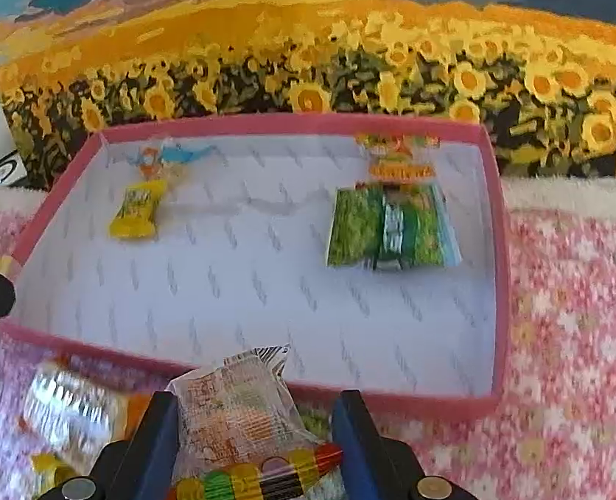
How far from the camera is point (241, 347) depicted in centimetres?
21.9

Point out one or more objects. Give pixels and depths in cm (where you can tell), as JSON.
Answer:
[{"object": "striped pack", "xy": [259, 484], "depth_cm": 10.3}, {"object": "clear wrapped snack", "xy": [241, 418]}]

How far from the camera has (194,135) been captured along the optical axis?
1.006 ft

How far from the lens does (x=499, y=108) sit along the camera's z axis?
0.263 metres

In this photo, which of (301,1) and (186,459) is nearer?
(186,459)

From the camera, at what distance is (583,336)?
19.4 centimetres

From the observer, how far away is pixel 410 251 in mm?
210

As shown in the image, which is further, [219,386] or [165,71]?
[165,71]

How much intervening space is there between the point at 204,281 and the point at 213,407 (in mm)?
140

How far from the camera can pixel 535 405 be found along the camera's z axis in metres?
0.181

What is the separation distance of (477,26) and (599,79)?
0.289 ft

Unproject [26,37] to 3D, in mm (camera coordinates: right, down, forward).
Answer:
(-216, -176, 281)

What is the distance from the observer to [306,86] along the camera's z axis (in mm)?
281

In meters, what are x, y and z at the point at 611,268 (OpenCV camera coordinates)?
(0.167, 0.006, 0.208)

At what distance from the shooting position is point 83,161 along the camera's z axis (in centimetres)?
30.3

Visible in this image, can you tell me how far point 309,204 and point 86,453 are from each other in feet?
0.604

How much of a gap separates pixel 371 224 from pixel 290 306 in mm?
58

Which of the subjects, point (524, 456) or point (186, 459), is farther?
point (524, 456)
